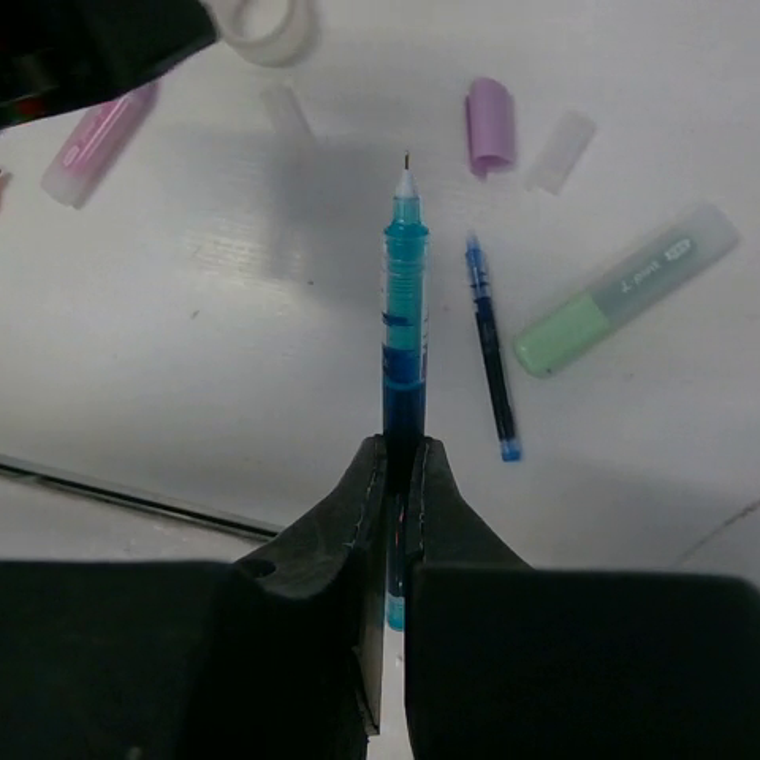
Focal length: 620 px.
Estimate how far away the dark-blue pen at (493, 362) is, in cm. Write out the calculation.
Physical size: about 11.9 cm
Endpoints: (470, 235), (512, 460)
Size in the image = sqrt((512 - 470)^2 + (460 - 235)^2) = 229 px
Depth = focal length * physical size / size in the image = 620 * 11.9 / 229 = 32.2 cm
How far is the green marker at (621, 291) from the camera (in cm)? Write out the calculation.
Physical size: about 12.1 cm
Endpoints: (521, 363), (725, 219)
Size in the image = sqrt((725 - 521)^2 + (363 - 219)^2) = 250 px
Depth = focal length * physical size / size in the image = 620 * 12.1 / 250 = 30.0 cm
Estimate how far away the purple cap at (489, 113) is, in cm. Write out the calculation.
Physical size: about 4.4 cm
Endpoints: (487, 77), (493, 169)
Size in the image = sqrt((493 - 487)^2 + (169 - 77)^2) = 92 px
Depth = focal length * physical size / size in the image = 620 * 4.4 / 92 = 29.7 cm
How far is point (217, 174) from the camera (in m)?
0.350
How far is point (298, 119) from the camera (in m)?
0.341
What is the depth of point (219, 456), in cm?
35.6
